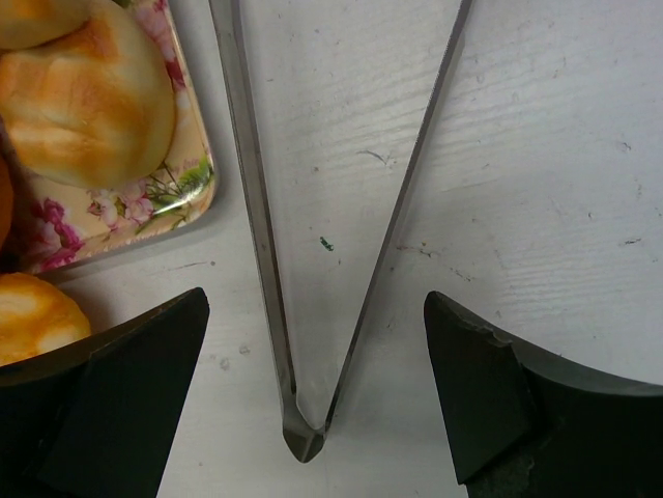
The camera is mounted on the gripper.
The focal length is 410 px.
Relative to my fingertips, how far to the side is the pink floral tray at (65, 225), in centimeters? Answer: left by 14.3 centimeters
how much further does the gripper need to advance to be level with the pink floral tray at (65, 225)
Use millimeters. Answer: 72 millimeters
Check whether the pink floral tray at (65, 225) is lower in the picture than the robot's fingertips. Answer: no
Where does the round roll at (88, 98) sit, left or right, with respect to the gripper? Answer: left
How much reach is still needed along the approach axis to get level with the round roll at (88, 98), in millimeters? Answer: 63 millimeters
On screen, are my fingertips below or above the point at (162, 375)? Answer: above
